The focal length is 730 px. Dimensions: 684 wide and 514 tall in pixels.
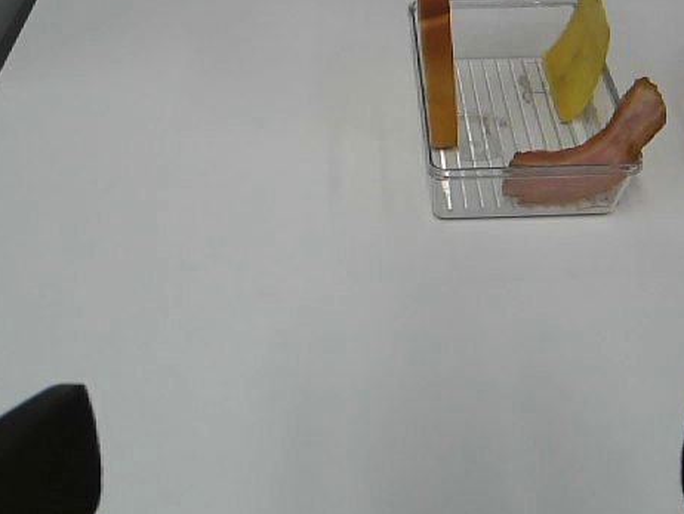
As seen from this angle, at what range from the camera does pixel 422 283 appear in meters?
0.447

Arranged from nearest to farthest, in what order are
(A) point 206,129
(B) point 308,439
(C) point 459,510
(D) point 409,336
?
(C) point 459,510, (B) point 308,439, (D) point 409,336, (A) point 206,129

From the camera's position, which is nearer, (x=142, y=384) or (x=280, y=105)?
(x=142, y=384)

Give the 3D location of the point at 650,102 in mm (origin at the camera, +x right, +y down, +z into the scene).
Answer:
(185, -92, 427)

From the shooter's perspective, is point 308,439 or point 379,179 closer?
point 308,439

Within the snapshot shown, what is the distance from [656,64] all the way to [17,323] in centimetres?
50.0

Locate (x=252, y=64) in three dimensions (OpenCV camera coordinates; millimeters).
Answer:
(-71, -154, 589)

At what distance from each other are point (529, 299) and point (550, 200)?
0.244 feet

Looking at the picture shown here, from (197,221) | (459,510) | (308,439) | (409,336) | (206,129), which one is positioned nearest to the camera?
(459,510)

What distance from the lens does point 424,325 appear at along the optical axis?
0.427 m

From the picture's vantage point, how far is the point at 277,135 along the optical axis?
53.5cm

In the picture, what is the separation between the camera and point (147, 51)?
0.602 meters

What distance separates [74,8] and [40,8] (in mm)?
29

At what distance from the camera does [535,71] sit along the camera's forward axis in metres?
0.576

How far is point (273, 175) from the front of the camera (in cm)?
51.0

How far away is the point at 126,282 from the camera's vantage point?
0.456 m

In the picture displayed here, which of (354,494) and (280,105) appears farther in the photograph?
(280,105)

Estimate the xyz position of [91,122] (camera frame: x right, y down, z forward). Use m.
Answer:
(-0.183, -0.099, 0.549)

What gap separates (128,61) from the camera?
594 millimetres

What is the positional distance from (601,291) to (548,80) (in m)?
0.205

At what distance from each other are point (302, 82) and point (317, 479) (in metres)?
0.321

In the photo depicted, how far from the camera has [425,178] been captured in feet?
1.651

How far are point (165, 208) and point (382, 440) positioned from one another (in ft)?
0.716
